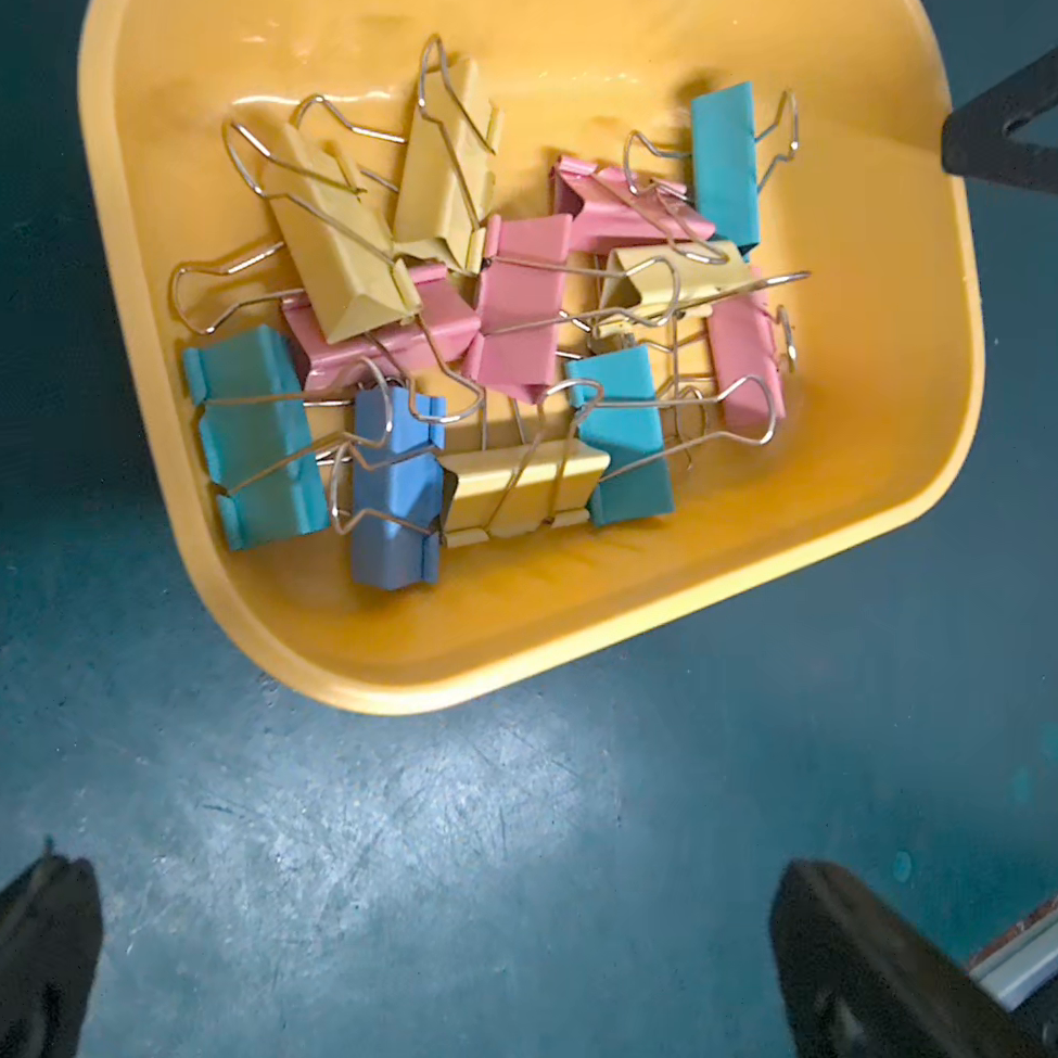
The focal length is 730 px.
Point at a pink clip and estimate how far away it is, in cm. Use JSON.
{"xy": [509, 364], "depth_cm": 21.7}
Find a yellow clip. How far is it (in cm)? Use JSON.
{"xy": [509, 491], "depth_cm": 21.1}
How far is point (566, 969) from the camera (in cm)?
24.2
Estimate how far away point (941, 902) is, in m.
0.315
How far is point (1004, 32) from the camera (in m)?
0.335
